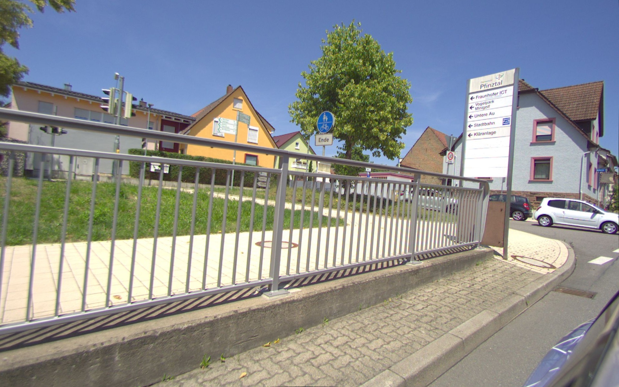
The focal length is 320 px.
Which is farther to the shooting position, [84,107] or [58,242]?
[84,107]

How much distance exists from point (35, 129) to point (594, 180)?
128 ft

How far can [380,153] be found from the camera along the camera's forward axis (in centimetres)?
1376

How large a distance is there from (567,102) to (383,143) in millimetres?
21599

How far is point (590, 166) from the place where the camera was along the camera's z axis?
71.9ft

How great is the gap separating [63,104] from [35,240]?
26.7m

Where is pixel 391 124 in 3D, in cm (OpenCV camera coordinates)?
(361, -265, 1339)

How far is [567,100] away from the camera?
25376 millimetres

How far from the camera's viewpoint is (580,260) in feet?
24.8

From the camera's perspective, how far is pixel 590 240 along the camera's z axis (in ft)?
36.5

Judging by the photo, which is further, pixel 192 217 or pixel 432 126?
pixel 432 126

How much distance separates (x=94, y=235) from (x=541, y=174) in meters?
28.7

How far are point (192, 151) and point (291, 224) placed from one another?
76.4 feet

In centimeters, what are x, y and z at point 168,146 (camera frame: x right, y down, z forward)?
(-1302, -399, 3054)

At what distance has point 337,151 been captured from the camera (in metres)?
14.7

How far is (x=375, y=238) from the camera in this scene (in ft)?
22.0

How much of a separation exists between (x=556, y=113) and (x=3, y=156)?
3600 centimetres

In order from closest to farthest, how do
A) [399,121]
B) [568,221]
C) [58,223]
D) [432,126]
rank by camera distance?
[58,223], [399,121], [568,221], [432,126]

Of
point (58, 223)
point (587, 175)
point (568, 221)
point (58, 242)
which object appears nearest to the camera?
point (58, 242)

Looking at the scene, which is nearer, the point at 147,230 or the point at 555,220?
the point at 147,230

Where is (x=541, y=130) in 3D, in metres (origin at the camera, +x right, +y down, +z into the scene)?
(17.83, -4.32, 24.14)

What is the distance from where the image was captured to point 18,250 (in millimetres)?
4096

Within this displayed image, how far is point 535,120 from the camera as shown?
24.3 metres
